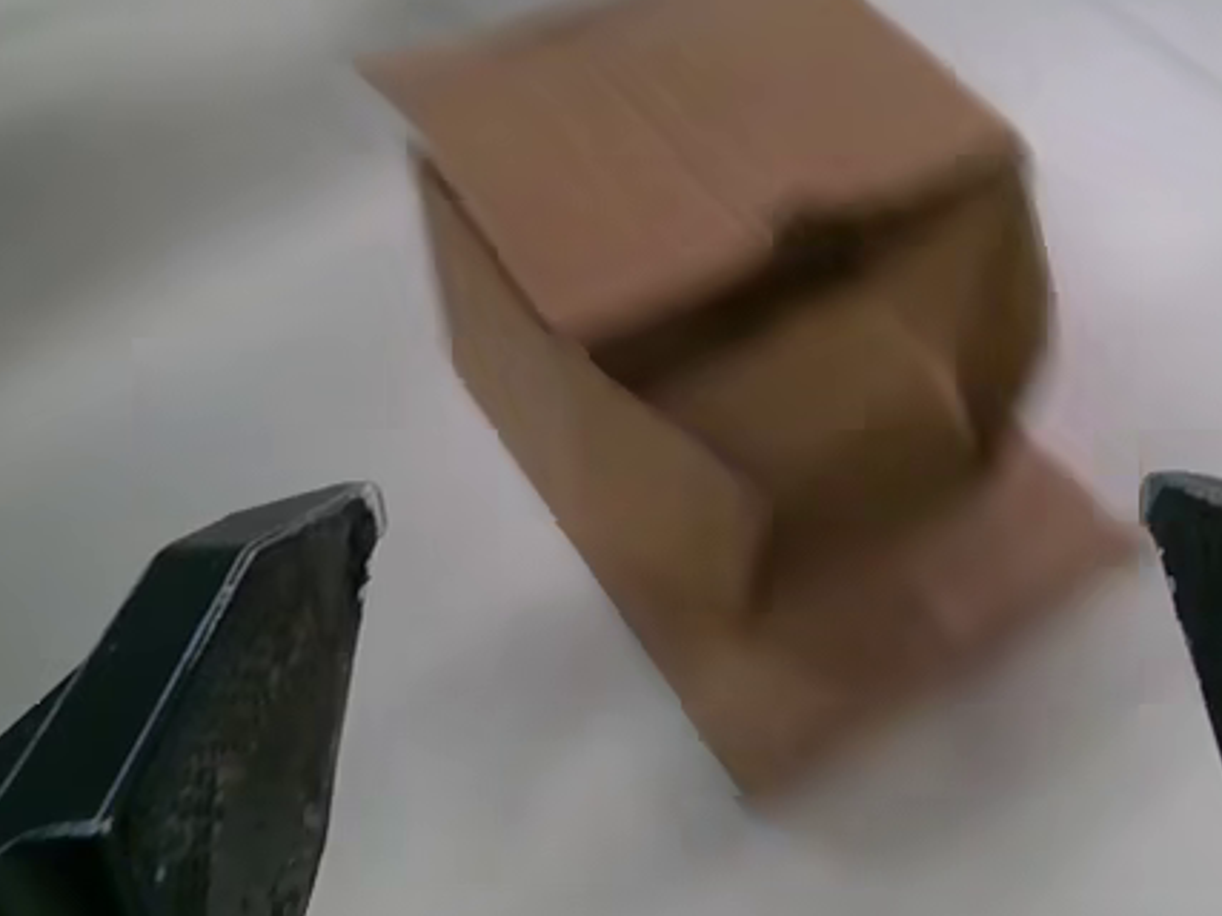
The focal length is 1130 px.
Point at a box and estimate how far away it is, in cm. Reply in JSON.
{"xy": [734, 230], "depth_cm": 19.5}
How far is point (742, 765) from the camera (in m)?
0.20
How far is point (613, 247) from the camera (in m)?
0.19
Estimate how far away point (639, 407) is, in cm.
17.8
